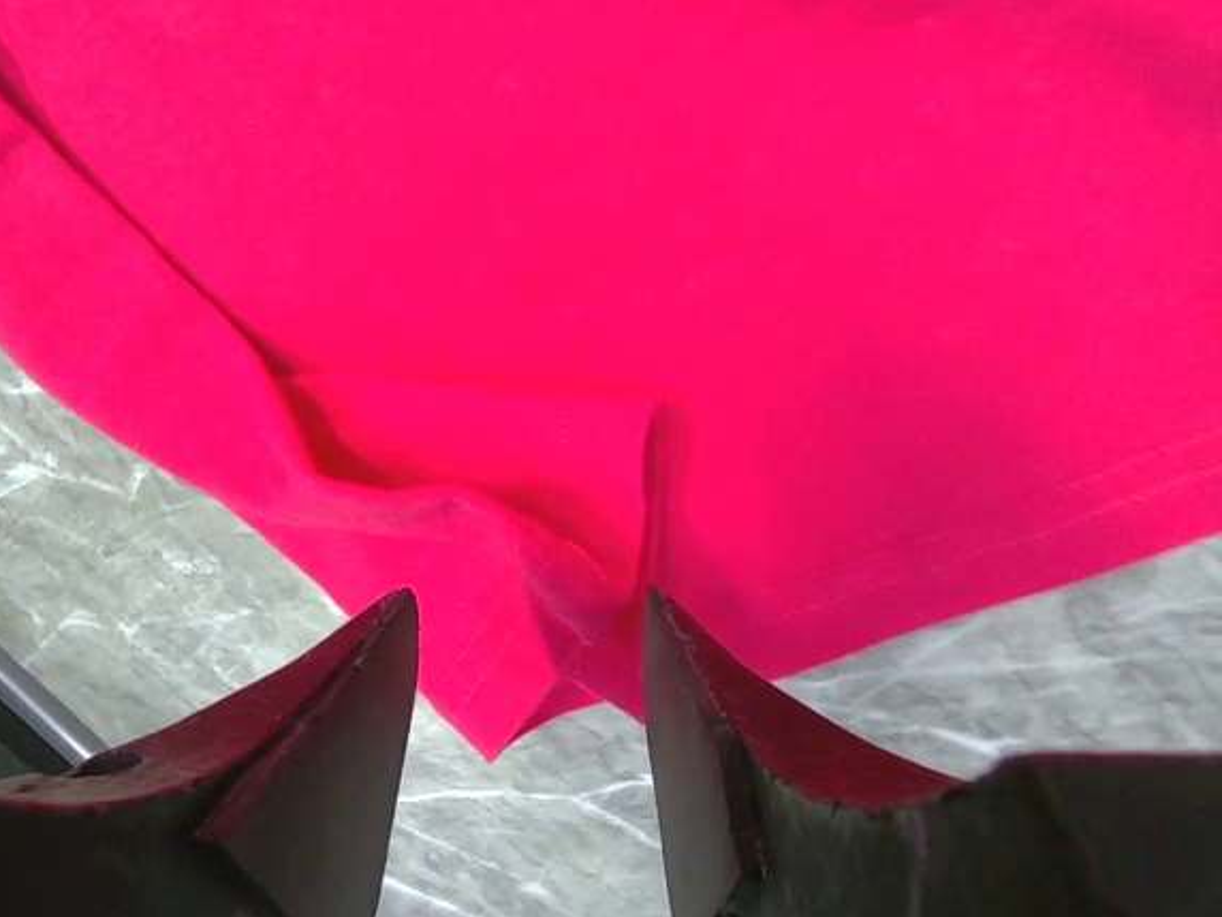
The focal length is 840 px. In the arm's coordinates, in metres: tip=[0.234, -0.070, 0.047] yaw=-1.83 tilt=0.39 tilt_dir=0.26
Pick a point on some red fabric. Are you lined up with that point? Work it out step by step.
Red fabric: pixel (797, 313)
Spot straight below the gripper: (553, 538)
Offset right in the picture: about 0.043 m
Offset up in the picture: about 0.045 m
Picture right, in the arm's axes = (cos(yaw), sin(yaw)) = (cos(-1.83), sin(-1.83)) = (-0.256, -0.967)
Picture up, in the arm's axes = (-sin(yaw), cos(yaw)) = (0.967, -0.256)
Move = offset right * picture right + offset up * picture up = 0.043 * (-0.256, -0.967) + 0.045 * (0.967, -0.256) = (0.033, -0.053) m
New position = tip + move = (0.234, -0.070) + (0.033, -0.053) = (0.267, -0.123) m
Distance to move = sqrt(0.033^2 + (-0.053)^2) = 0.062 m
Lined up (within 0.02 m)? 0.062 >= 0.02, so no
